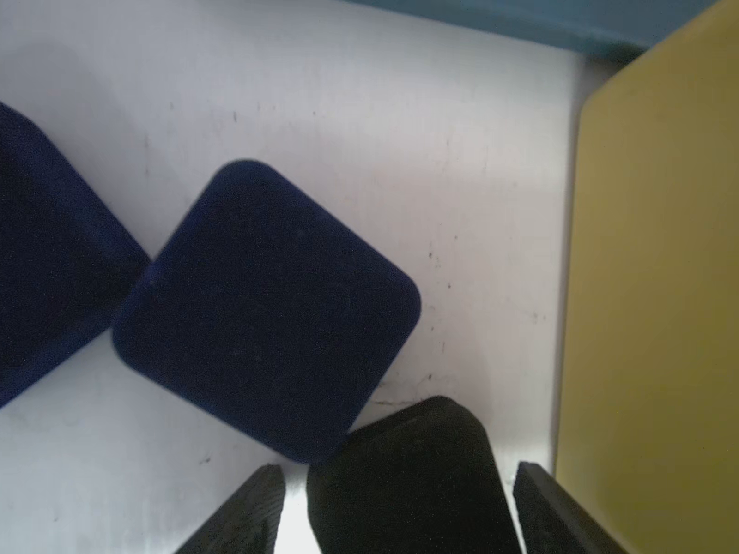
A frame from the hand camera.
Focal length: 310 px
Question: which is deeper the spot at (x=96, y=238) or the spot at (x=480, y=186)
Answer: the spot at (x=480, y=186)

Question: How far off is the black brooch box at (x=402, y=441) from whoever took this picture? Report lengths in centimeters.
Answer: 9 cm

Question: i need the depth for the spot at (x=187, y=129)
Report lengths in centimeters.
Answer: 9 cm

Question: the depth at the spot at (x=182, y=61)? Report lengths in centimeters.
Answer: 9 cm

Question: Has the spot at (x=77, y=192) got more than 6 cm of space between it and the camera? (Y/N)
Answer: Y

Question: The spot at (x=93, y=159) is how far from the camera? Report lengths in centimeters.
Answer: 9 cm

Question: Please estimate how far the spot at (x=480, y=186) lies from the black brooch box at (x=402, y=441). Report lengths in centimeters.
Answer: 8 cm

